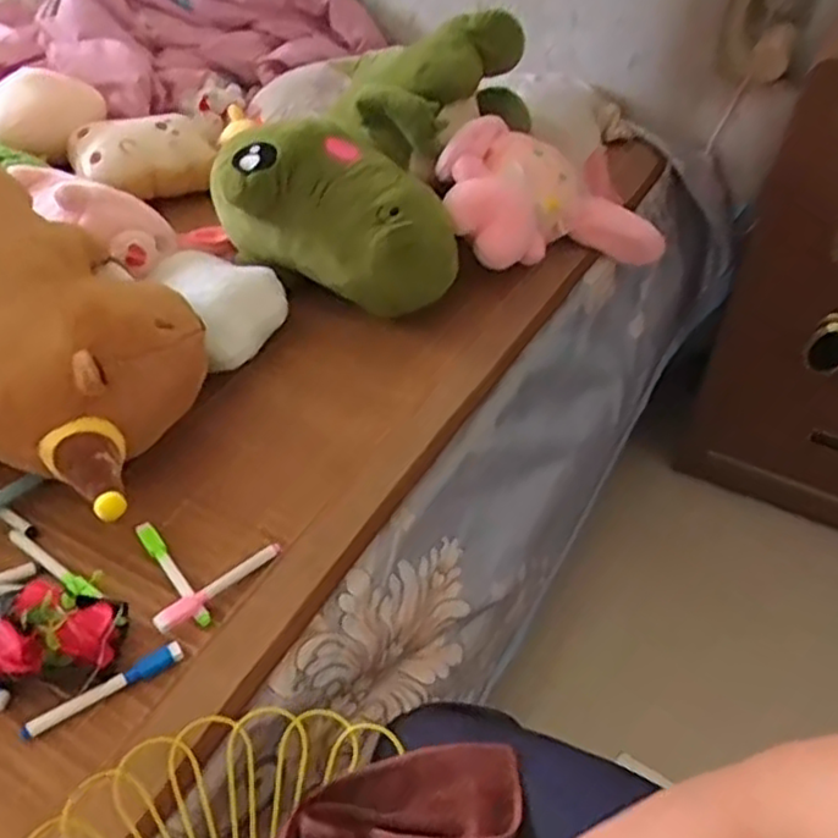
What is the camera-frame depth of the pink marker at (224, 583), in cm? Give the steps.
Edges: (154, 627), (281, 551)
Real span parallel to the image plane ≈ 11.4 cm
Apparent span = √((281 - 154)² + (627 - 551)²) = 148 px
Focal length ≈ 800 px
Distance = focal length × real span / apparent span = 800 × 11.4 / 148 = 61.6 cm
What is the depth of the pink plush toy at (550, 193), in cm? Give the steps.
Edges: (456, 232), (661, 234)
Real span parallel to the image plane ≈ 25.3 cm
Apparent span = √((661 - 456)² + (234 - 232)²) = 205 px
Distance = focal length × real span / apparent span = 800 × 25.3 / 205 = 98.7 cm
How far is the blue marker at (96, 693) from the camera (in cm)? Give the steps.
Edges: (23, 737), (182, 647)
Real span parallel to the image plane ≈ 12.9 cm
Apparent span = √((182 - 23)² + (737 - 647)²) = 183 px
Distance = focal length × real span / apparent span = 800 × 12.9 / 183 = 56.4 cm
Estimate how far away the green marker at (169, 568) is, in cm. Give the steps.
Edges: (141, 524), (206, 627)
Real span parallel to the image plane ≈ 9.7 cm
Apparent span = √((206 - 141)² + (627 - 524)²) = 122 px
Distance = focal length × real span / apparent span = 800 × 9.7 / 122 = 63.6 cm
